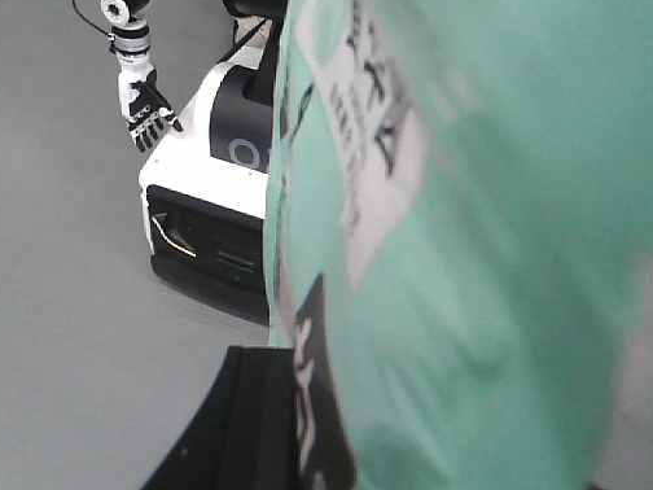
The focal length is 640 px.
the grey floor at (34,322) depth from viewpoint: 129 centimetres
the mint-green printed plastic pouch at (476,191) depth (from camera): 10 centimetres
